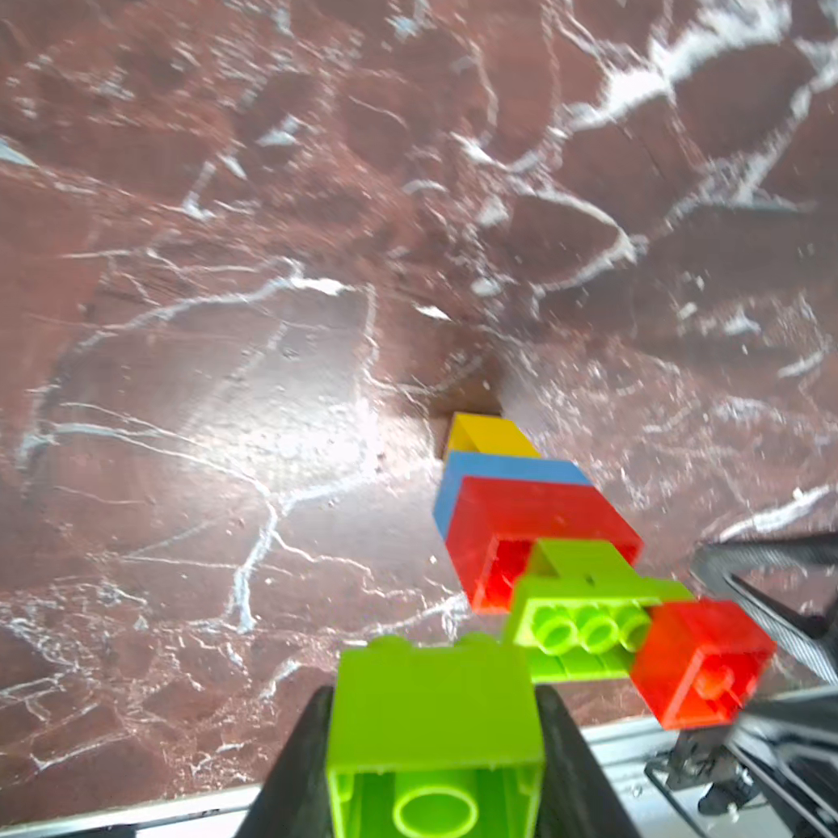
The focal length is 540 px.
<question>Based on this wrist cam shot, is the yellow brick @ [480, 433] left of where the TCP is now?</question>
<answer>no</answer>
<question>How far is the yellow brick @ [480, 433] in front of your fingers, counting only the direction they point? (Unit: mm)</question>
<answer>around 165 millimetres</answer>
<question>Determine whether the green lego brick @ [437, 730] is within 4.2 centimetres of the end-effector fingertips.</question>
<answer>yes</answer>
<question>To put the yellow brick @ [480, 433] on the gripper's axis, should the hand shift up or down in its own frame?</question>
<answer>down</answer>
